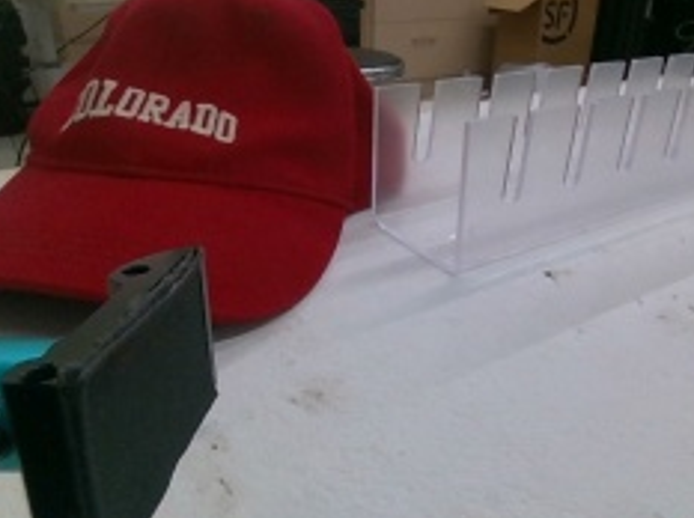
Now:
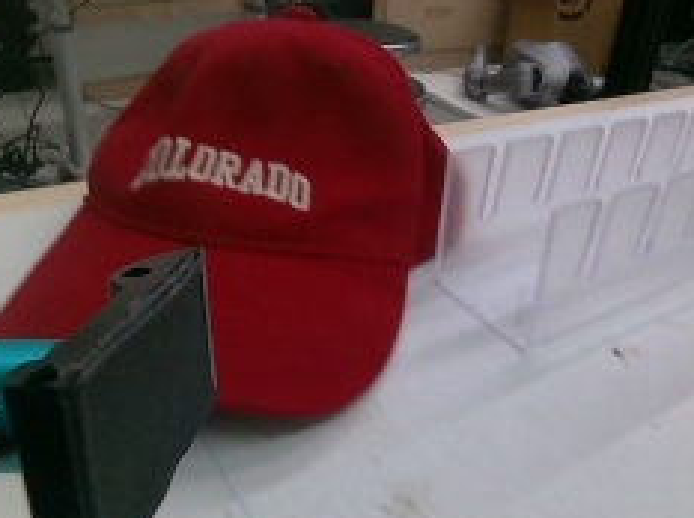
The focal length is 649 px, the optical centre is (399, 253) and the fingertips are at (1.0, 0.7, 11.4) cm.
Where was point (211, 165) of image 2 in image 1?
[138, 104]
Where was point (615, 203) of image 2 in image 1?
[532, 121]
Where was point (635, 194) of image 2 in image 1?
[555, 116]
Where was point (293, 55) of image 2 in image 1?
[222, 5]
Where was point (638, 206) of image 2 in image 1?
[561, 130]
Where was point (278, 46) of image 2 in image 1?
out of view
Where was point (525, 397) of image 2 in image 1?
[450, 310]
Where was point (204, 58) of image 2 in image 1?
[135, 10]
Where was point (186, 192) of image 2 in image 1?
[111, 127]
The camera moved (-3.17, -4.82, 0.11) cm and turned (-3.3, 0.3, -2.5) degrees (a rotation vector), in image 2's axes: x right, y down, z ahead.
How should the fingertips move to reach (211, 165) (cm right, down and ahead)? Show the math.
Match in image 1: (138, 104)
Lens distortion: small
With the camera's turn undone = (138, 104) rotated by (3.3, -0.3, 2.5) degrees = (138, 52)
Shift in y = 52 − 165 = -113 px
Pixels from centre = 52 − 253 = -201 px
Depth = (focal length × move down − pixels from centre × move ahead) / shift = (649 × (-4.82) − (-201) × 0.11) / (-113) = (-3128.18 − (-22.11)) / (-113) = -3106.07 / (-113) = 27.5 cm
Right of the camera = (x − centre x) × depth / focal length = (211 − 399) × 27.5 / 649 = -8.0 cm
Down from the camera = (y − centre y) × depth / focal length = (165 − 253) × 27.5 / 649 = -3.7 cm
Offset = (right, down, depth) − fingertips = (-8.0, -3.7, 27.5) − (1.0, 0.7, 11.4) = (-9.0, -4.4, 16.1) cm
Is that point where the fingertips would close? no
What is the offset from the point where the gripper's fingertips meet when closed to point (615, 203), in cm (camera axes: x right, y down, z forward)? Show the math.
Match in image 1: (532, 121)
Lens distortion: small
With the camera's turn undone = (532, 121) rotated by (3.3, -0.3, 2.5) degrees = (537, 88)
Shift in y = 88 − 203 = -115 px
Pixels from centre = 88 − 253 = -165 px
Depth = (focal length × move down − pixels from centre × move ahead) / shift = (649 × (-4.82) − (-165) × 0.11) / (-115) = (-3128.18 − (-18.15)) / (-115) = -3110.03 / (-115) = 27.0 cm
Right of the camera = (x − centre x) × depth / focal length = (615 − 399) × 27.0 / 649 = 9.0 cm
Down from the camera = (y − centre y) × depth / focal length = (203 − 253) × 27.0 / 649 = -2.1 cm
Offset = (right, down, depth) − fingertips = (9.0, -2.1, 27.0) − (1.0, 0.7, 11.4) = (8.0, -2.8, 15.6) cm
Is that point where the fingertips would close? no
